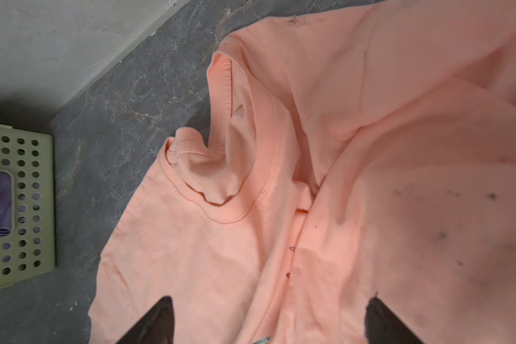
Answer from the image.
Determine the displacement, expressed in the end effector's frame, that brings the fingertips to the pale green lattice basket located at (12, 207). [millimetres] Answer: It's 338 mm to the left, 101 mm down and 210 mm forward in the gripper's frame.
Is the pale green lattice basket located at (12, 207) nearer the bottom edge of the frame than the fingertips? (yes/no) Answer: No.
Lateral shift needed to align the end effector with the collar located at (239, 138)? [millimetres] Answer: Best guess: 26 mm to the left.
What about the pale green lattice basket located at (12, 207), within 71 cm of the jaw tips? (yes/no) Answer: Yes.
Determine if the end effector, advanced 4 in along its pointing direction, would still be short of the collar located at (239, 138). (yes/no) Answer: Yes.
